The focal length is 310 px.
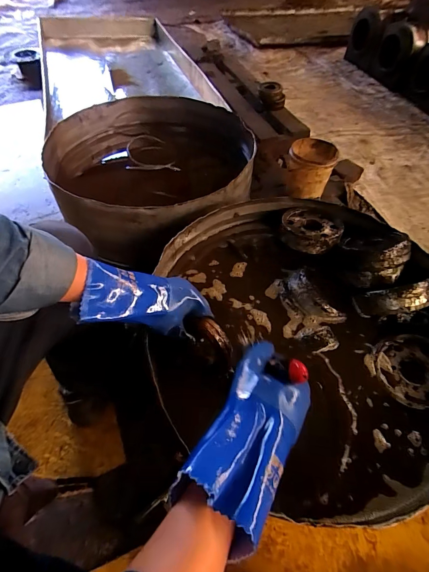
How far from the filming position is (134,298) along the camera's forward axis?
41.1cm

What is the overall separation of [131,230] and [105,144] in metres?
0.427

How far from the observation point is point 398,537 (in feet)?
1.920

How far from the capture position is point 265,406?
302mm

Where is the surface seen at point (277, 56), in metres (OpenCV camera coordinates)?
(0.328, -1.202, 1.630)

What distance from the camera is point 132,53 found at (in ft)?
5.123

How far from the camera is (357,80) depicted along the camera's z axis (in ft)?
4.765

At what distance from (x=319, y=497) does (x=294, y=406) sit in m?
0.179

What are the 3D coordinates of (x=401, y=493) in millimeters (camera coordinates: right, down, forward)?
(240, 266, 401)

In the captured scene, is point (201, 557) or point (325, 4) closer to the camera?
point (201, 557)

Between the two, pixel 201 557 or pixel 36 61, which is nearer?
pixel 201 557

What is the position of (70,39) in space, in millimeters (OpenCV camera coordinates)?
(-726, -1238, 1568)

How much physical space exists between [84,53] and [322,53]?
3.981 feet

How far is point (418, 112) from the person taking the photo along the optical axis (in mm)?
1333

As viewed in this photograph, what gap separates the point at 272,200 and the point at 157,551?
586 mm

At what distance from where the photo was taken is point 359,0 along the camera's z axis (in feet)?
6.576

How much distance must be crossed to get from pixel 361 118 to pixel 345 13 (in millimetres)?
917

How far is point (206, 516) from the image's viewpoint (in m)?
0.236

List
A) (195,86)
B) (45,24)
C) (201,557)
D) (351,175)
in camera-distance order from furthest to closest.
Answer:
1. (45,24)
2. (195,86)
3. (351,175)
4. (201,557)

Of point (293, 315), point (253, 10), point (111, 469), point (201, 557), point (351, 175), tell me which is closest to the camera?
point (201, 557)

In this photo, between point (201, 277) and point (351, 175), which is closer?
point (201, 277)

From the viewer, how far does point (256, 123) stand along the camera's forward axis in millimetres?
1247

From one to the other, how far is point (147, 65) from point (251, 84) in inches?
21.13
